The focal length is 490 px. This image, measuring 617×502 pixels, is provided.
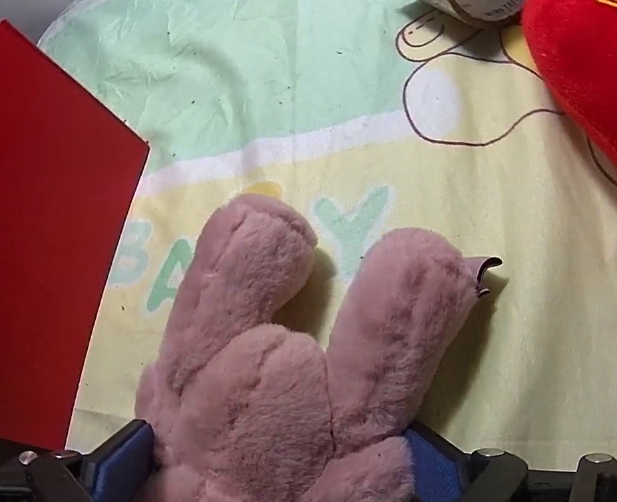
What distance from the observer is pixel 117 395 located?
0.706ft

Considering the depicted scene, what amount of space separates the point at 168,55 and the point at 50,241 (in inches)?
7.15

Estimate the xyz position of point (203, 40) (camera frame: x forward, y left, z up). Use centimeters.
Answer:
(32.1, 7.1, 14.9)

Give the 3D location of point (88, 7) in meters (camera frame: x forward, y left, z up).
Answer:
(0.498, 0.252, 0.296)

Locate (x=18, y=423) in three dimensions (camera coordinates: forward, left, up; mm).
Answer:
(197, 138, -79)

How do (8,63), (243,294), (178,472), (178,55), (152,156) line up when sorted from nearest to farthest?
(178,472), (243,294), (8,63), (152,156), (178,55)

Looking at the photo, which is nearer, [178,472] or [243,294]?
[178,472]

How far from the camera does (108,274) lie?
258 millimetres

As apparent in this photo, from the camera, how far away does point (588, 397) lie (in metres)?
0.13

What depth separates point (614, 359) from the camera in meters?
0.13

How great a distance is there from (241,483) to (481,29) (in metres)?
0.22

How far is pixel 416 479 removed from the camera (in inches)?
4.38

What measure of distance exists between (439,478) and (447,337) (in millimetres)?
36

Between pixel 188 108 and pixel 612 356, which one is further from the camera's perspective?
pixel 188 108

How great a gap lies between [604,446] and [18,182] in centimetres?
26.0

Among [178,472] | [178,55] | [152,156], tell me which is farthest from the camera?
[178,55]

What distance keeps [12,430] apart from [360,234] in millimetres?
182

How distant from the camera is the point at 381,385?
117 mm

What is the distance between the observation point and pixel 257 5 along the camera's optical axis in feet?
1.03

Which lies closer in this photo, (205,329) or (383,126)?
(205,329)

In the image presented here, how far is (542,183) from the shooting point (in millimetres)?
166

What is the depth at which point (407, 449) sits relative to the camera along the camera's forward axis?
11.6cm

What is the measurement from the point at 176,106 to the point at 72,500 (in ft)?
0.89
